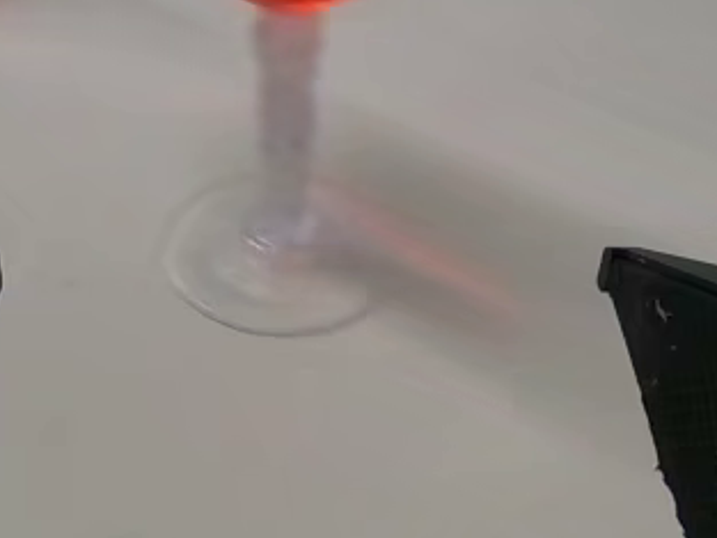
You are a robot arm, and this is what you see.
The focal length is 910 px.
From where the picture was taken, the surface at column 337, row 184 is about 11.5 inches away.
The distance between the lens and the surface at column 60, row 186 is 11.0 inches.
The distance between the lens and the surface at column 381, row 349 is 9.7 inches.
The photo places the surface at column 221, row 360 at a depth of 9.3 inches.
The direct distance between the surface at column 337, row 184 and the surface at column 221, row 360 works out to 3.2 inches.
